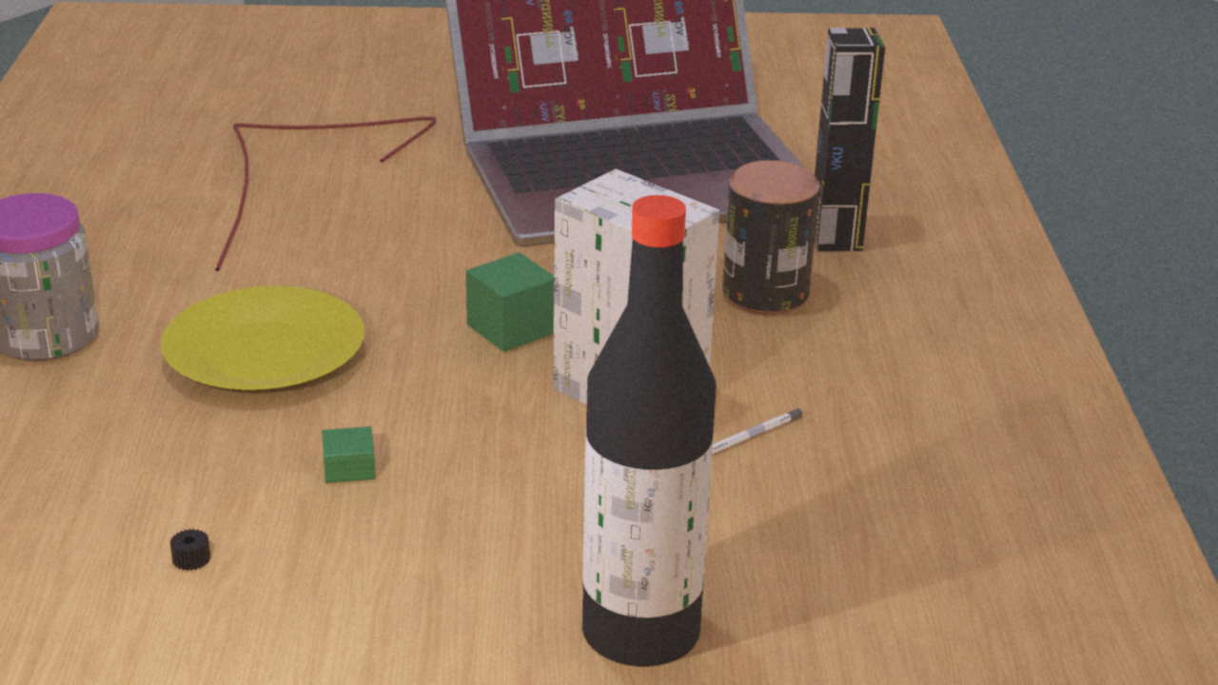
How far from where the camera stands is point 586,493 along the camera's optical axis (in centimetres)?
107.0

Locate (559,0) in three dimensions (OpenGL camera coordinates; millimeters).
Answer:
(-49, 338, -1752)

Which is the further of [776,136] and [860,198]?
[776,136]

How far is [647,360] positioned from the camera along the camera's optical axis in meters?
1.004

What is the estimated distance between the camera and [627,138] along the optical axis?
1739 mm

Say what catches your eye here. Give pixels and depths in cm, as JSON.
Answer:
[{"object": "block", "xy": [510, 301], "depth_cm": 139.6}]

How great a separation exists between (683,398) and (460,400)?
38.1 centimetres

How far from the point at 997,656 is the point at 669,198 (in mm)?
374

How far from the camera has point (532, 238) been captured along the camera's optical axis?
1.567m

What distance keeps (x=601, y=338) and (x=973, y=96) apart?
2.413 feet

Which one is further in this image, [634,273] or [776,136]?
[776,136]

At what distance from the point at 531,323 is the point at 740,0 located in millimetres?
541

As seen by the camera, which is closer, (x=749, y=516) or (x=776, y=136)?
(x=749, y=516)

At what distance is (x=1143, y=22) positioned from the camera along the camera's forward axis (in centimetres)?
417.3

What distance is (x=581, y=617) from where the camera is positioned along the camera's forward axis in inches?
45.01

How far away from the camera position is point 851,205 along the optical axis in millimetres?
1553

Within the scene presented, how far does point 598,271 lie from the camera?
50.70 inches

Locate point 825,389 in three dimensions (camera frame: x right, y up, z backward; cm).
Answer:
(16.9, -3.7, -138.3)
